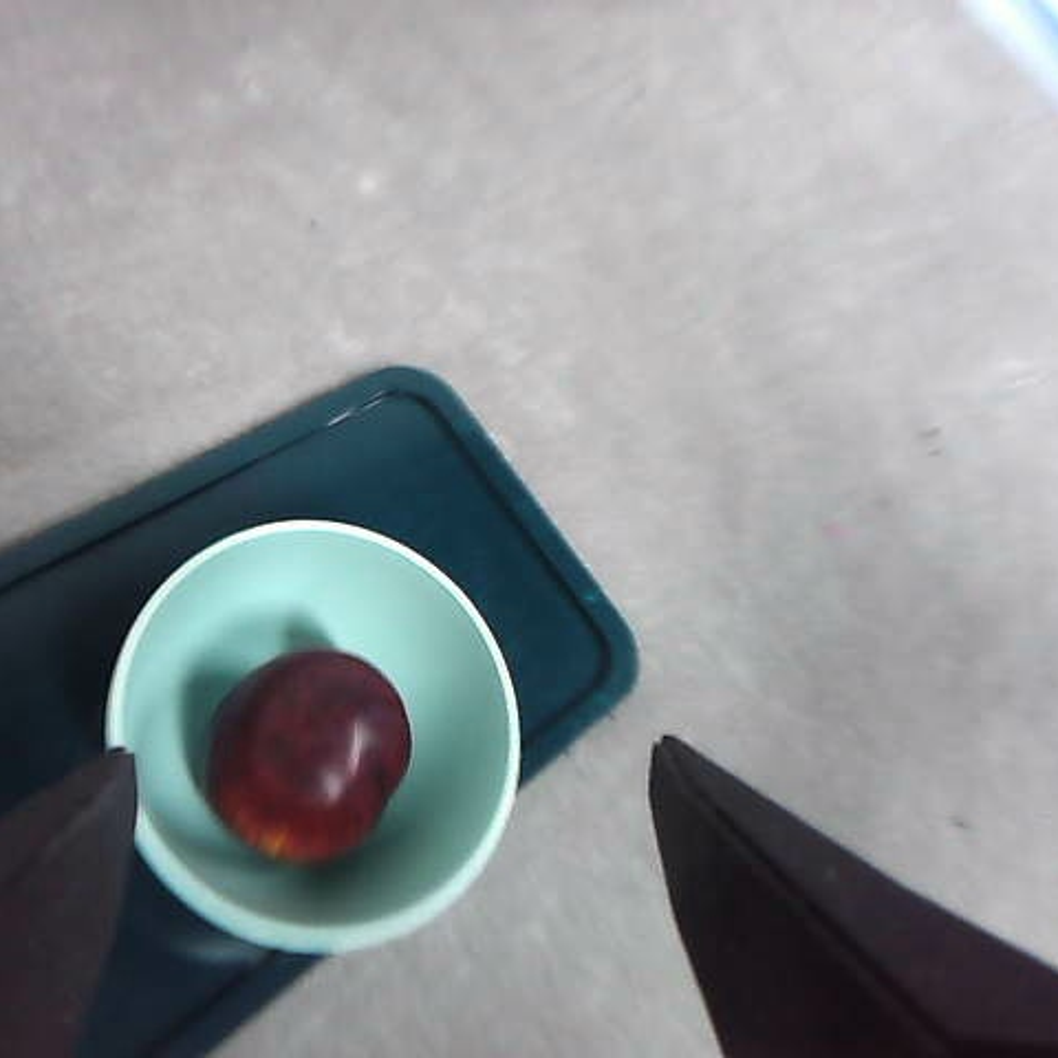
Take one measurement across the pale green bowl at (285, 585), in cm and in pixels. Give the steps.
Physical span ≈ 12.4 cm
Edges: (254, 527), (377, 941)
Span in the image = √((377 − 254)² + (941 − 527)²) = 432 px
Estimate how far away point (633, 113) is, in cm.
54.3
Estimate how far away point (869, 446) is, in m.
0.500
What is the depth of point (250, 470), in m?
0.378
